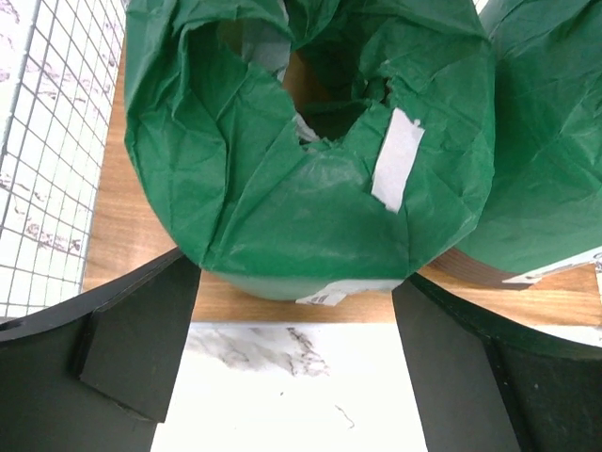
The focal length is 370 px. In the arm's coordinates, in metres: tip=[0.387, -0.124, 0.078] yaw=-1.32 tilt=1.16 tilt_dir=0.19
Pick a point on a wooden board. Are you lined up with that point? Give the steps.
Wooden board: pixel (128, 237)
Where the gripper would land if lowered vertically: (287, 276)
Error right in the picture ≈ -0.080 m
Error up in the picture ≈ 0.027 m
Picture right, in the arm's axes = (cos(yaw), sin(yaw)) = (cos(-1.32), sin(-1.32)) = (0.248, -0.969)
Picture up, in the arm's axes = (-sin(yaw), cos(yaw)) = (0.969, 0.248)
Move = error right · picture right + error up · picture up = -0.080 · (0.248, -0.969) + 0.027 · (0.969, 0.248) = (0.006, 0.084) m
Goal = tip + move = (0.387, -0.124) + (0.006, 0.084) = (0.393, -0.040) m
Length of the move = √(0.006² + 0.084²) = 0.084 m
Lined up (within 0.02 m)? 0.084 ≥ 0.02, so no
